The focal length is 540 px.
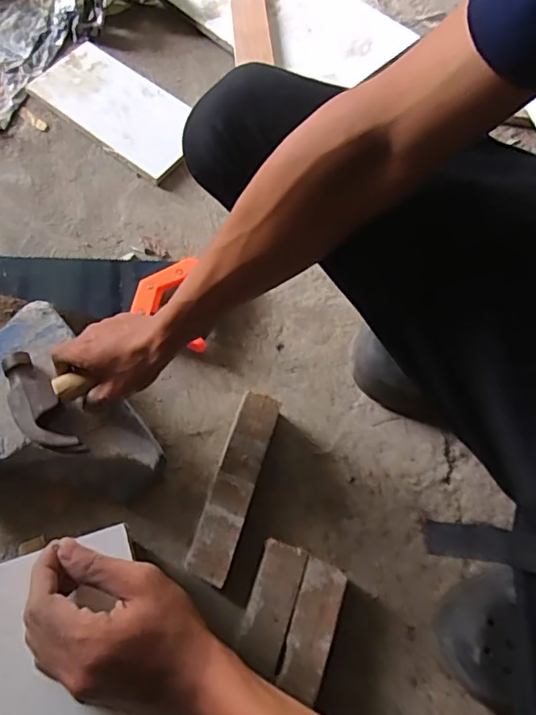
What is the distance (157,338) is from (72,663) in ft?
0.795

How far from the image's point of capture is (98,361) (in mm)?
487

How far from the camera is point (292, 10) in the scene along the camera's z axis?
83.4cm

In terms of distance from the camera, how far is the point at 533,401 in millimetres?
407

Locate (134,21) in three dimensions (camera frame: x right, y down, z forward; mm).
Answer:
(-221, -559, 796)

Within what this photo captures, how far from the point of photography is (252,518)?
0.608m

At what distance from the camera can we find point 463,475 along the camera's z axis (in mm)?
668

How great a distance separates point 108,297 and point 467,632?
50.5cm

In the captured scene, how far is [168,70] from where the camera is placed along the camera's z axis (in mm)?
794

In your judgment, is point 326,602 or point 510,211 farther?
point 326,602

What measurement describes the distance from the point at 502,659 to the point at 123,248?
0.593 m

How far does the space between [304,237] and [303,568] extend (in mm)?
348

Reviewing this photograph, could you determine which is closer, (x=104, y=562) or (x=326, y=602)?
(x=104, y=562)

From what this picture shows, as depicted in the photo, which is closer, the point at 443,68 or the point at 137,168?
the point at 443,68

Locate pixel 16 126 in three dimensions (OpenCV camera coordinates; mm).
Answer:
(-381, -351, 724)

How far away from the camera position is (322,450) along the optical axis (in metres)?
0.650

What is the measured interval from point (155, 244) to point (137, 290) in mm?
87

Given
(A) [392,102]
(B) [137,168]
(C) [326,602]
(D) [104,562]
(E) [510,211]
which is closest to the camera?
(A) [392,102]

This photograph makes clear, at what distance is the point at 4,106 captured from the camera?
72.6cm

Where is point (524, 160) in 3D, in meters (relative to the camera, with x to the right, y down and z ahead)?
(0.188, -0.152, 0.417)

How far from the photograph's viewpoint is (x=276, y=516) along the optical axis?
0.616 metres

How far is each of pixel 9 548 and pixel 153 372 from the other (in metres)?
0.269

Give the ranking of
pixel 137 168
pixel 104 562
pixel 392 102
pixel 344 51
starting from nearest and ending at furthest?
pixel 392 102
pixel 104 562
pixel 137 168
pixel 344 51
